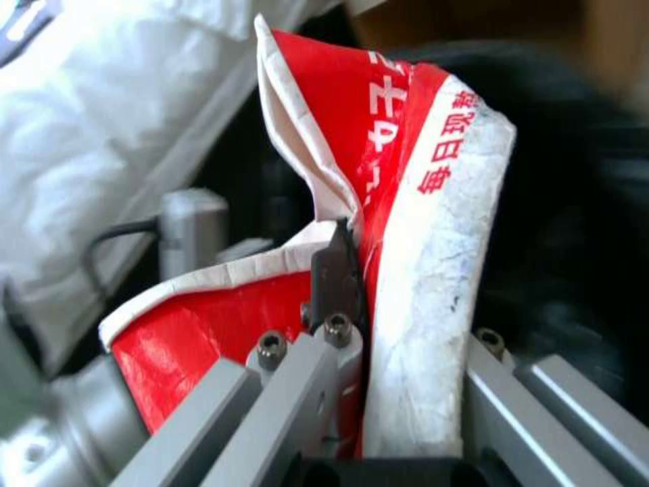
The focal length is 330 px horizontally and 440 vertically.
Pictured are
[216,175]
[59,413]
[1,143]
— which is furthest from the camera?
[216,175]

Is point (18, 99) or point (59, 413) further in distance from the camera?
point (18, 99)

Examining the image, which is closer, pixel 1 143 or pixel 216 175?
pixel 1 143

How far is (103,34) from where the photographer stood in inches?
20.35

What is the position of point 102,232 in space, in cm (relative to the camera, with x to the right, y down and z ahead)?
(-33.8, -1.3, 49.6)

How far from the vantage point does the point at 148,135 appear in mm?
526

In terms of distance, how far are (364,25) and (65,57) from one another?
20.48 inches

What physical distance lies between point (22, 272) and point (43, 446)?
35.0 cm

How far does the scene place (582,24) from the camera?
23.56 inches

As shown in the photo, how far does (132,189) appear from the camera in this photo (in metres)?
0.520

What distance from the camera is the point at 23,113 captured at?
0.451 meters

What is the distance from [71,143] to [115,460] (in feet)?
1.406

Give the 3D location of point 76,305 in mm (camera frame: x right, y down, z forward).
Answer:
(-368, 68, 484)

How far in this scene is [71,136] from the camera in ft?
1.593

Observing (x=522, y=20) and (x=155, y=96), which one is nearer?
(x=155, y=96)

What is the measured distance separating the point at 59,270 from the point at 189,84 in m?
0.286

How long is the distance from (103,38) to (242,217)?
31.7cm

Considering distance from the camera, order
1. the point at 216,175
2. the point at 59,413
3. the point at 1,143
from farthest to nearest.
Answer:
the point at 216,175 → the point at 1,143 → the point at 59,413

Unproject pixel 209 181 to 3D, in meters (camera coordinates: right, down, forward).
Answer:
(-0.216, -0.087, 0.609)

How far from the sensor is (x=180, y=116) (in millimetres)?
546

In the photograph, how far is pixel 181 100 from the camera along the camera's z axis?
544mm

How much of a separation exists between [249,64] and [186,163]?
0.171 m

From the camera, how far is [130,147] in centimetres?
51.6
